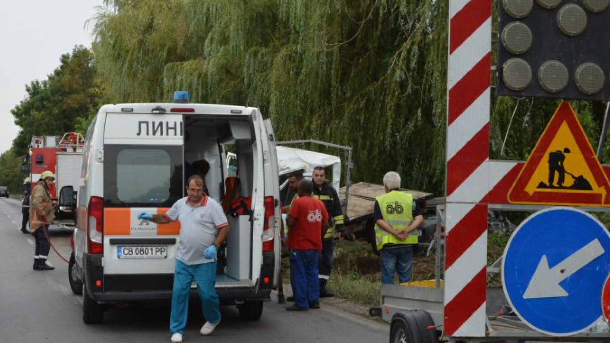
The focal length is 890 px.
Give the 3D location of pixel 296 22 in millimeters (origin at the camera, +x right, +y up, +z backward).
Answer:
(-166, 3065, -18183)

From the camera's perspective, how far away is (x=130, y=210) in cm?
948

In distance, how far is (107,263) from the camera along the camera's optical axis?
935 centimetres

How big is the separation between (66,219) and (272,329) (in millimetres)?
17420

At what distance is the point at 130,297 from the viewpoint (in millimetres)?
9381

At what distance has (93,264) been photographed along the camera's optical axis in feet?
30.5

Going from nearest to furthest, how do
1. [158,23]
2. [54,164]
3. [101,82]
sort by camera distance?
[158,23] → [54,164] → [101,82]

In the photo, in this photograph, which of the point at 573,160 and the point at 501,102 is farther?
the point at 501,102

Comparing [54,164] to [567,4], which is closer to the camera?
[567,4]

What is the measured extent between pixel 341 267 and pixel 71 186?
5.99 meters

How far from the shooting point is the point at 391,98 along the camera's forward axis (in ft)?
55.6

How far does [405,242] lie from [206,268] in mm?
2453

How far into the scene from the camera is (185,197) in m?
9.58

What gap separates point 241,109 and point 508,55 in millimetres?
4695

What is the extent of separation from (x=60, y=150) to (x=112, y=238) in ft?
72.2

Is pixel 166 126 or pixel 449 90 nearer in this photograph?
pixel 449 90

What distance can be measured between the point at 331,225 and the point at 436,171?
5.20 m

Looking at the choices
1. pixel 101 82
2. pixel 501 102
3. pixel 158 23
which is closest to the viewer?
pixel 501 102

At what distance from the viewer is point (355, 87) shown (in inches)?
707

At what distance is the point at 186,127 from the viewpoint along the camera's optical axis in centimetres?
1157

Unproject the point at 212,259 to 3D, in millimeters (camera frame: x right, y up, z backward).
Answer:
(-945, -907, -9108)

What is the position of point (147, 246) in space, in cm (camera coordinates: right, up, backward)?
(-168, -80, -948)

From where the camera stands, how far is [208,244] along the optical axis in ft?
29.8
